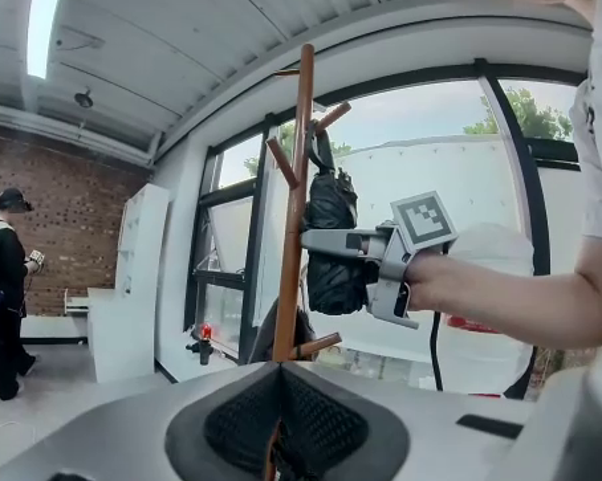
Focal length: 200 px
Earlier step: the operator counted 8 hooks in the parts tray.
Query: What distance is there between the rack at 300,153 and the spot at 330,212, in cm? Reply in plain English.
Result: Best guess: 13.5 cm.
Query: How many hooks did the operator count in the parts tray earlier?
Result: The operator counted 8 hooks.
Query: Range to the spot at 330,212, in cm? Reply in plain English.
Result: 28.7 cm, roughly.
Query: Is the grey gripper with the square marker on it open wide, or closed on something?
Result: Closed on something
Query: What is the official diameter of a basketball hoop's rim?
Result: 18 inches (about 46 cm)
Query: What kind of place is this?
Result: It is an indoor room with large dark-framed windows and a brick wall.
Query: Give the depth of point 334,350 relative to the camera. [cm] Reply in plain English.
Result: Roughly 111.9 cm.
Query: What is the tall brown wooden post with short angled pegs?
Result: A coat rack
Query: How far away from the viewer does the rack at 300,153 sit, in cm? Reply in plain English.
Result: Depth: 34.4 cm.
